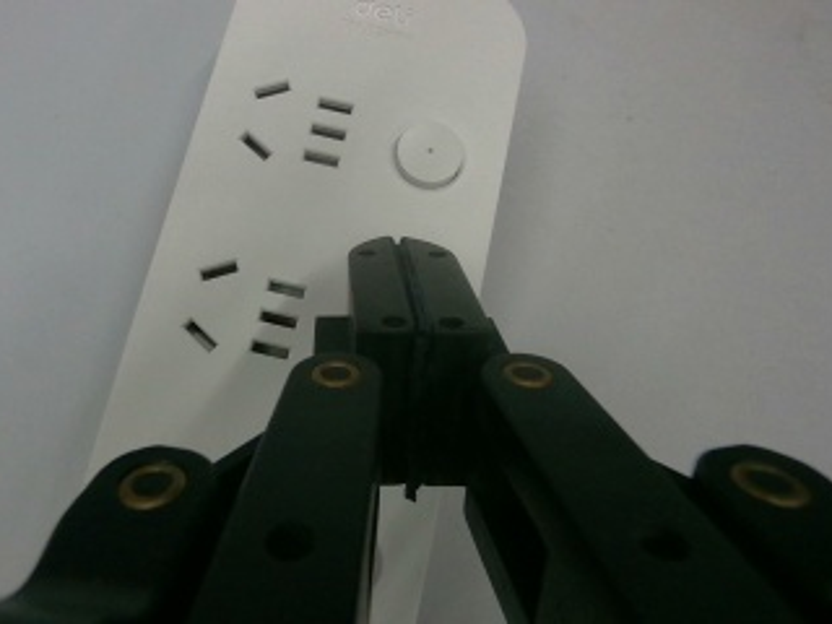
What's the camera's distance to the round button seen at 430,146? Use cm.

12.2cm

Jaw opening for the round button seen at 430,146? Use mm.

15mm

